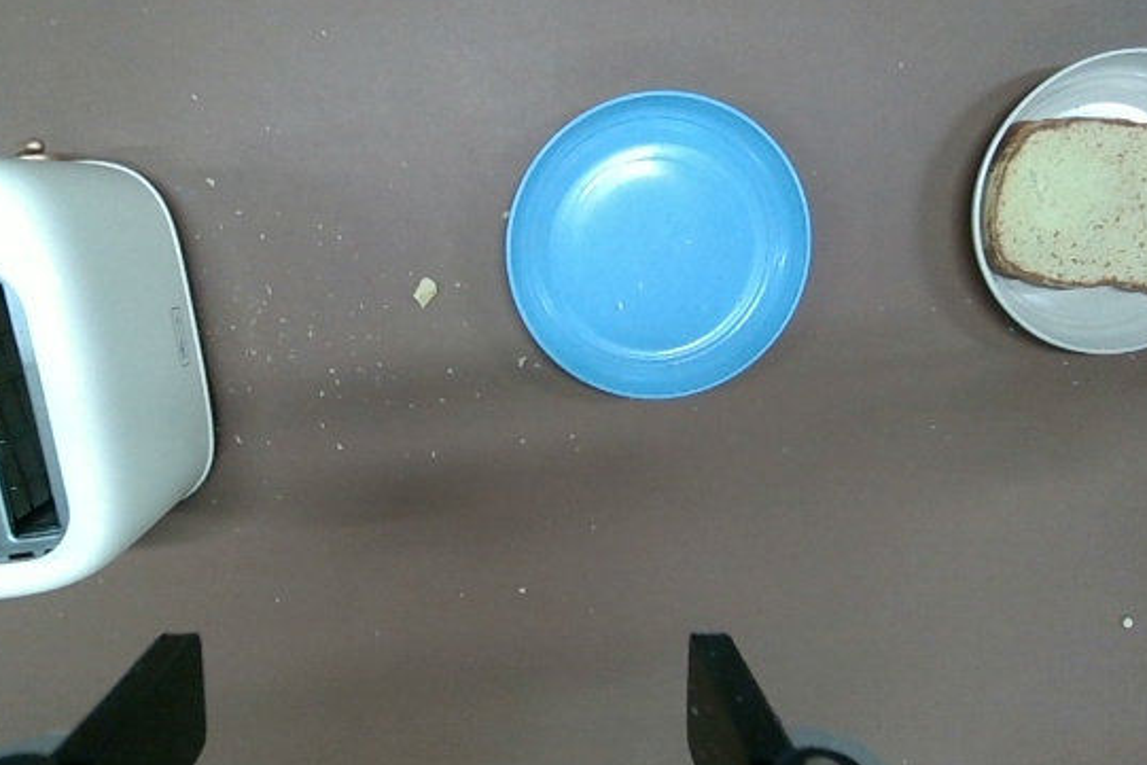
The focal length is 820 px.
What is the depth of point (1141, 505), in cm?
59.3
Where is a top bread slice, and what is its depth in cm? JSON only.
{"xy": [1080, 187], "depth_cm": 53.2}
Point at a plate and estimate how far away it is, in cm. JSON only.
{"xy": [660, 212], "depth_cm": 54.0}
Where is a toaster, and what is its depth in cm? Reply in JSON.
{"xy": [39, 272], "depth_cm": 38.8}
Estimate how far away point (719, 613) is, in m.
0.60
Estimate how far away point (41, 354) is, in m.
0.39
